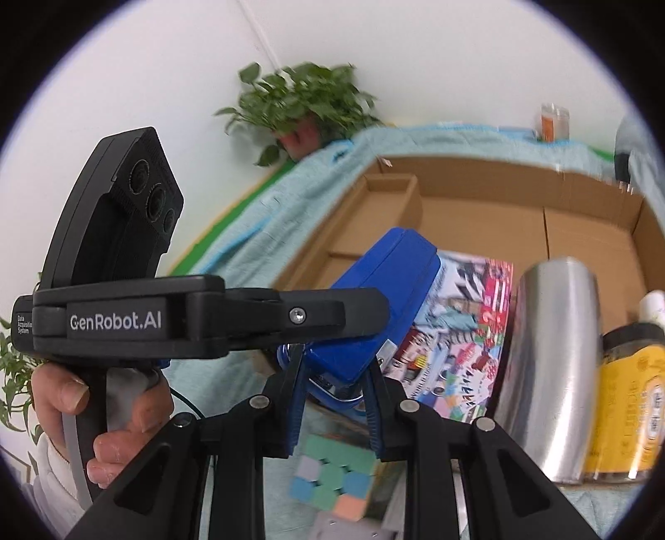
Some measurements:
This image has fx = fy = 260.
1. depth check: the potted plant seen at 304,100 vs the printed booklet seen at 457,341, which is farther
the potted plant
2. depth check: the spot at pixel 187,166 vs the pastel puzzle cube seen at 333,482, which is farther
the spot at pixel 187,166
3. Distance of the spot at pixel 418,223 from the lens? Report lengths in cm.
33.4 centimetres
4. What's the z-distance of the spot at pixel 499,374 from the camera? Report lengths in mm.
161 millimetres
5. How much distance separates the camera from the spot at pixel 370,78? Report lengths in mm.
609 millimetres
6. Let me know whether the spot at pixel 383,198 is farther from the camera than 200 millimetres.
yes
